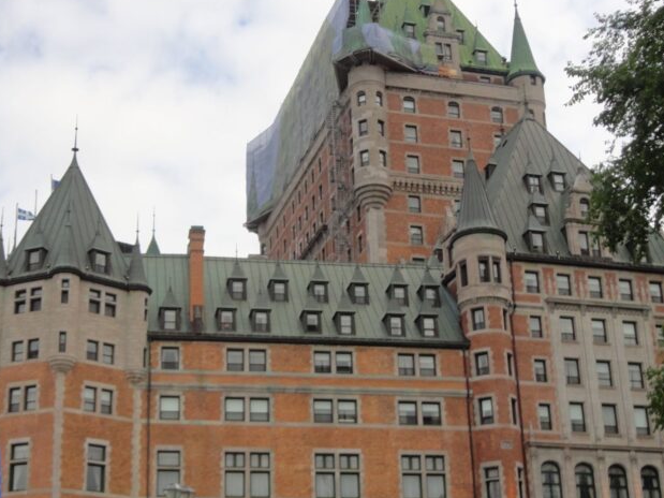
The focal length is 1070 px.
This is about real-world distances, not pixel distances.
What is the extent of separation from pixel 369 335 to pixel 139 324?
14134 millimetres

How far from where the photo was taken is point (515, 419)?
2480 inches

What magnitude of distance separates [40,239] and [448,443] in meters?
26.5

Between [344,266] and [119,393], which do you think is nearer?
[119,393]

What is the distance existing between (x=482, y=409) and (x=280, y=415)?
11948 millimetres

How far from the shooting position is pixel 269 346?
63091 mm

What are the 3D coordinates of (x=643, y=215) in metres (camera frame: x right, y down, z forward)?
(8.32, -0.89, 29.46)

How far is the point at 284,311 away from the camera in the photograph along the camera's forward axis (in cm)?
6593

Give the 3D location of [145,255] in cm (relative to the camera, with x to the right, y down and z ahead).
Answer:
(-1205, 44, 6832)

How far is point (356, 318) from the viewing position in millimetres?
65939

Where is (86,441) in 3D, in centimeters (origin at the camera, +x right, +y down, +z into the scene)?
(-1315, 1032, 5608)

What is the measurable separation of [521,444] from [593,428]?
508 centimetres

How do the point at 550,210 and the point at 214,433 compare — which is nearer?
the point at 214,433

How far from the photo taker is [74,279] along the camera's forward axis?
192 feet

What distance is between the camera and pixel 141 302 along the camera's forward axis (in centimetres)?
6126

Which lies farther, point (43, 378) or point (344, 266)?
point (344, 266)

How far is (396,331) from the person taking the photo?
65.5 meters

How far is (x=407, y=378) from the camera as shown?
6376 cm

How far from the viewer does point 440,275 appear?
73.6 meters

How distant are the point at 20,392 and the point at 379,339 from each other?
21.3m

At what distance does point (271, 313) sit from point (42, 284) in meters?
14.2
